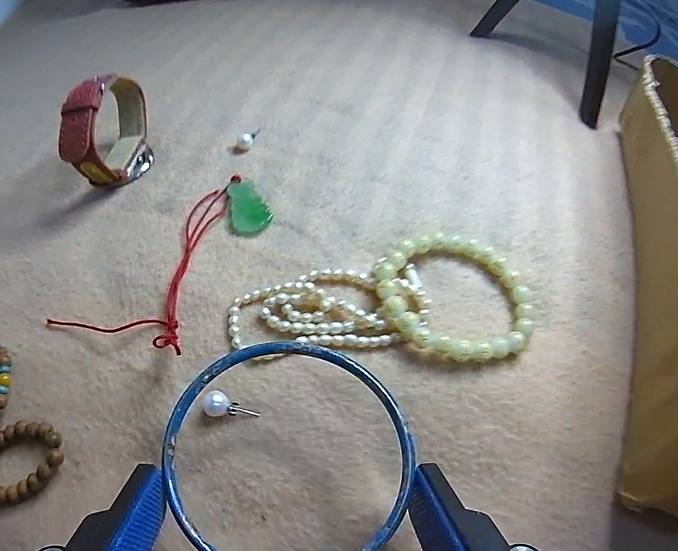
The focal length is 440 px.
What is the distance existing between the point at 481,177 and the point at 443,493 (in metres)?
0.157

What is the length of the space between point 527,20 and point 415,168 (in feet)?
0.910

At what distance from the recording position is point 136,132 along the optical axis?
0.218m

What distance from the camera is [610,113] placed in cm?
26.1

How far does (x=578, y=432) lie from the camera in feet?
0.447

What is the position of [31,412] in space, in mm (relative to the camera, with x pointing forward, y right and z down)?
(134, -121, 50)

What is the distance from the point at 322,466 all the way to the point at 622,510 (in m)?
0.115

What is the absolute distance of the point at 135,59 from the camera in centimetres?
28.1

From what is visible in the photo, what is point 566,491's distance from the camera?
0.408 feet

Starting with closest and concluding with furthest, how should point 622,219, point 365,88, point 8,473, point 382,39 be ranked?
1. point 8,473
2. point 622,219
3. point 365,88
4. point 382,39

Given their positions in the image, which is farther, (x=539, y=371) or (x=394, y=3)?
(x=394, y=3)

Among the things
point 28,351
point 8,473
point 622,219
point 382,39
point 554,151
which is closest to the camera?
point 8,473

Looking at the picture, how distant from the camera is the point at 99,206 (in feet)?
0.634

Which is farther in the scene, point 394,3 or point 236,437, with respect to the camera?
point 394,3

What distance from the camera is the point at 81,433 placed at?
13.1 cm

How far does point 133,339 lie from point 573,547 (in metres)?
0.180

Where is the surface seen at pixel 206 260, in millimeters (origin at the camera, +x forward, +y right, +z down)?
(174, -54, -7)

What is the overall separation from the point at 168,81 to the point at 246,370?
0.214 metres

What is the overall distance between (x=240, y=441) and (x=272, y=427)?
0.039 ft

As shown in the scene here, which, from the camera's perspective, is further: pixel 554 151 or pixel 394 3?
pixel 394 3

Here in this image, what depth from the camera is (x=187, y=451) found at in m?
0.130

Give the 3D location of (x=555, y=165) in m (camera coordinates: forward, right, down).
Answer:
(0.216, 0.119, -0.065)

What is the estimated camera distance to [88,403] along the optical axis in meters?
0.138
